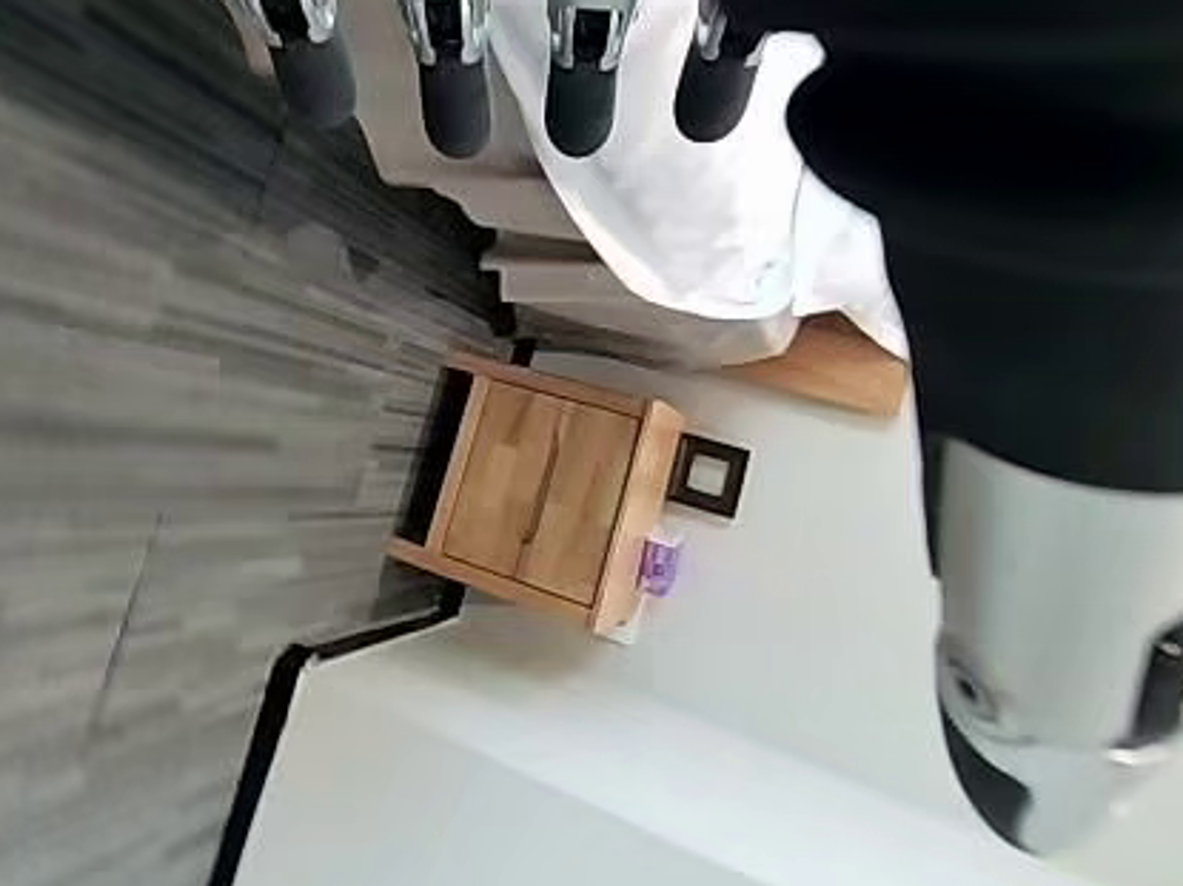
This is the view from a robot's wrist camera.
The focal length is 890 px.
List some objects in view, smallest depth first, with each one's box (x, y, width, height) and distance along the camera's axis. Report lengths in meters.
- wooden nightstand: [391, 356, 293, 279], 1.515 m
- purple box: [639, 536, 42, 59], 1.670 m
- black picture frame: [667, 433, 83, 88], 1.768 m

